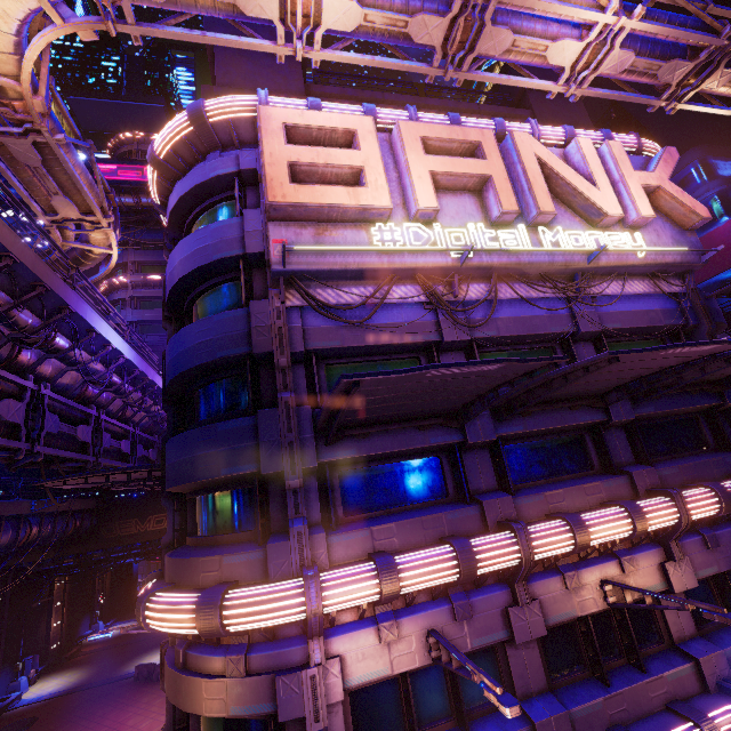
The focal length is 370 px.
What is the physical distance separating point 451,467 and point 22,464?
16363mm

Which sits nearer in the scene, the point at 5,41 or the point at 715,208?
the point at 5,41

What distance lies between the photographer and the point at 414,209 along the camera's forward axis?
408 inches

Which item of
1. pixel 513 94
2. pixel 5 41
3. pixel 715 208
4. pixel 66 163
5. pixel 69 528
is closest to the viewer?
pixel 5 41

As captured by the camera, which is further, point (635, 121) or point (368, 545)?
point (635, 121)

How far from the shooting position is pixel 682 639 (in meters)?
10.1

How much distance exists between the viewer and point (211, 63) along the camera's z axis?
1587 centimetres

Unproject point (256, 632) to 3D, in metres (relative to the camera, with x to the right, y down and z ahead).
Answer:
(-2.38, 5.83, 7.98)

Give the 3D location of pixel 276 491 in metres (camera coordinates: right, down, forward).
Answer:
(-2.16, 3.08, 8.91)

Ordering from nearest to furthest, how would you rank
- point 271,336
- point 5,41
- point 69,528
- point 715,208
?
point 271,336
point 5,41
point 69,528
point 715,208

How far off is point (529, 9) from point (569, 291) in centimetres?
882

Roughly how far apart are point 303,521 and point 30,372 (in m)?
12.9

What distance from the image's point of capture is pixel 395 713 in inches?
328

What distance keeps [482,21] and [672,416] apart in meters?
14.5

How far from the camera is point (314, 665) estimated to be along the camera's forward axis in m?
7.46

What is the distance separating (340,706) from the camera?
7.91m

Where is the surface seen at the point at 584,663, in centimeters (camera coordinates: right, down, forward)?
(571, 777, 954)

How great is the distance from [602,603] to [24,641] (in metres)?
43.0

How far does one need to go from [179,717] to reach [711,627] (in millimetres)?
15010

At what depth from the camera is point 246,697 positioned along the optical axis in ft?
24.3

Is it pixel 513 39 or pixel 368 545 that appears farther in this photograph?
pixel 513 39

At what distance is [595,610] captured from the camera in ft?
30.8

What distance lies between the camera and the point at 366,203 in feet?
32.2
